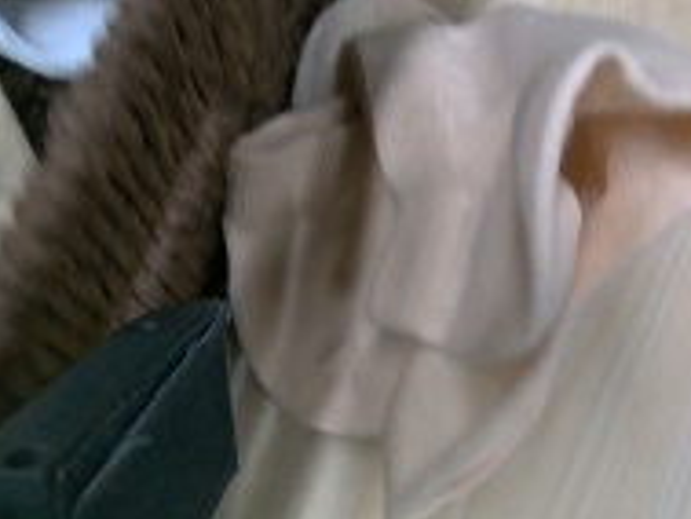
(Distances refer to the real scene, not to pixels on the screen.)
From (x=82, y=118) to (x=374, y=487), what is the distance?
0.121m

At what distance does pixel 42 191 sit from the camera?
8.8 cm

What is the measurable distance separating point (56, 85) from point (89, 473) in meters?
0.150

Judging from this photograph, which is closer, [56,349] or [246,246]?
[56,349]

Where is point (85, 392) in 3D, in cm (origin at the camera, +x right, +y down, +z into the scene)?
(-2.3, 1.2, 7.6)

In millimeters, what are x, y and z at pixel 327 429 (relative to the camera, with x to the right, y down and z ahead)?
(-4, 39, 184)

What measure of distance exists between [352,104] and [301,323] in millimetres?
52

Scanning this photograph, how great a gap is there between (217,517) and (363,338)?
2.05 inches

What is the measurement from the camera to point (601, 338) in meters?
0.191

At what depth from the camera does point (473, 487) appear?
0.599 ft

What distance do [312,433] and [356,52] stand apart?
0.088 m

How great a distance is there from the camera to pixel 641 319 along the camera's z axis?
0.192m

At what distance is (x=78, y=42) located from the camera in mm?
193

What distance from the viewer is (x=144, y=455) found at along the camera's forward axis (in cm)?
7.6

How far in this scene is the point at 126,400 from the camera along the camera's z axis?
0.075 meters

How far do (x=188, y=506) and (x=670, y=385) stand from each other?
0.464ft

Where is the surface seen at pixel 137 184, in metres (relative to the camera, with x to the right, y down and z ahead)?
(-0.025, -0.009, 0.102)

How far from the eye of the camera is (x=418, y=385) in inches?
6.95

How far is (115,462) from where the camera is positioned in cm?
7.1
